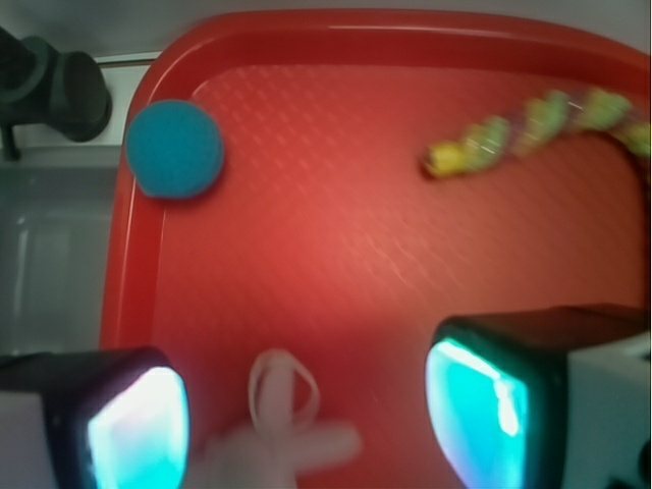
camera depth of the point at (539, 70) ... 0.142 meters
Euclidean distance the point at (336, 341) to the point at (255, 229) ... 0.059 meters
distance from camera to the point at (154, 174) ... 0.134 meters
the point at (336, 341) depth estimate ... 0.140 meters
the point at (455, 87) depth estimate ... 0.146 meters
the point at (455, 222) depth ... 0.140 meters
